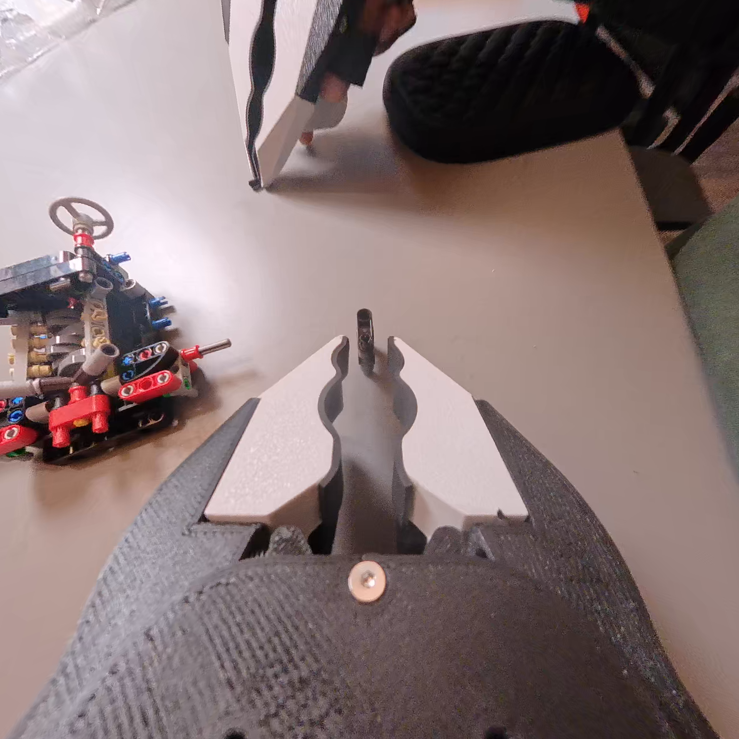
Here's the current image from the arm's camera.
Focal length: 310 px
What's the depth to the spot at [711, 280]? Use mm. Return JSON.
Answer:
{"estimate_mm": 163}
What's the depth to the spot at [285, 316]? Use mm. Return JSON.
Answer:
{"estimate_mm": 183}
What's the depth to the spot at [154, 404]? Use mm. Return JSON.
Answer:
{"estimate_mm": 152}
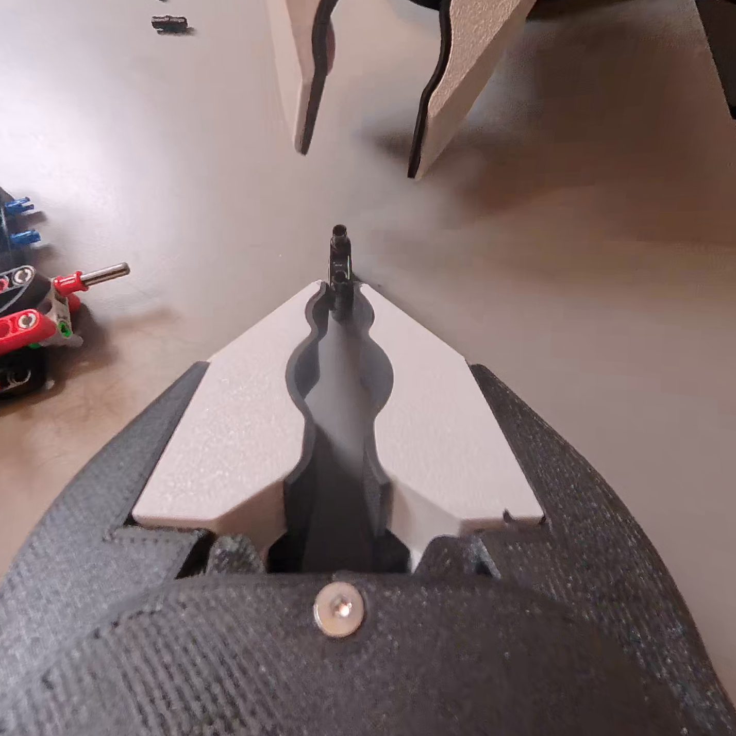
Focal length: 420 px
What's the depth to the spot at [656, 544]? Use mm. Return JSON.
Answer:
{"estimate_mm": 148}
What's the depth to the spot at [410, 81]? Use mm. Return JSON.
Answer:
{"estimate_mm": 183}
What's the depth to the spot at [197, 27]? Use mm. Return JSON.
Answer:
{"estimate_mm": 182}
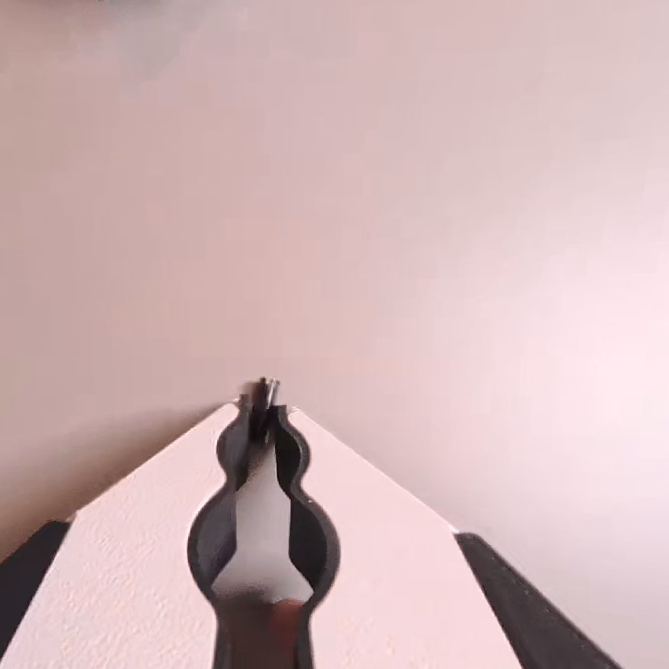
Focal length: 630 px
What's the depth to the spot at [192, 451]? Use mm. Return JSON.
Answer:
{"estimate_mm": 109}
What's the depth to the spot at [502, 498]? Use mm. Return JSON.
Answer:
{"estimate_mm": 159}
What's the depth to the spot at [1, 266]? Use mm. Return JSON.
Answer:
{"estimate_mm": 152}
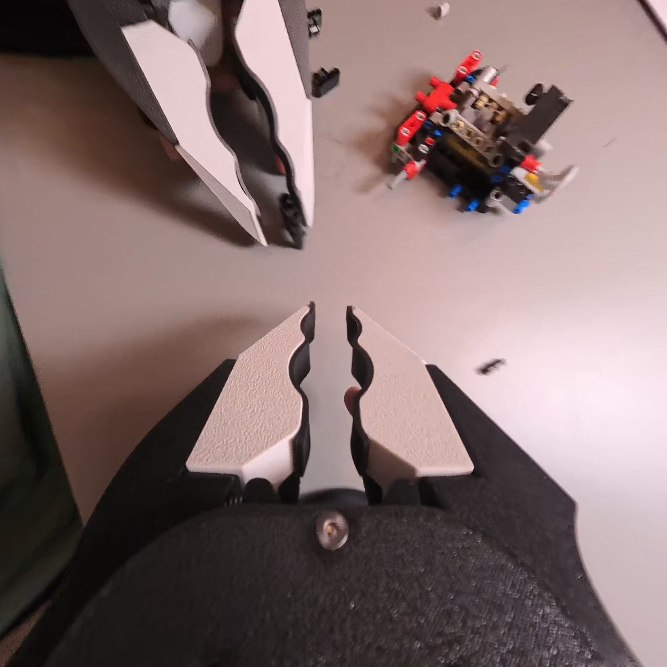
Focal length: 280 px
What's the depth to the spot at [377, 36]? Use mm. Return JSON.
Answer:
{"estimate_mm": 221}
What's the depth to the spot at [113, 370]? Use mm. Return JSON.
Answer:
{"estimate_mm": 173}
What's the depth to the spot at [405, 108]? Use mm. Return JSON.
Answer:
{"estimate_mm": 213}
